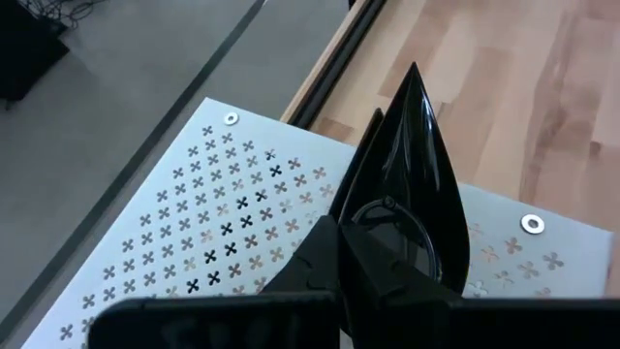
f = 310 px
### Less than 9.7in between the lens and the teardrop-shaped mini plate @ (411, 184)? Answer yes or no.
yes

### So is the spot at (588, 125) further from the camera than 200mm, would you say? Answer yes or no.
yes

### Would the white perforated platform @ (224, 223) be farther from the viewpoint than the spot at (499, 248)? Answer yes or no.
yes

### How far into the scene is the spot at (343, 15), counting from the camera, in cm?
170.8cm

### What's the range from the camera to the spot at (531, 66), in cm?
35.4cm

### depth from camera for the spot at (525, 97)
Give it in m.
0.339m

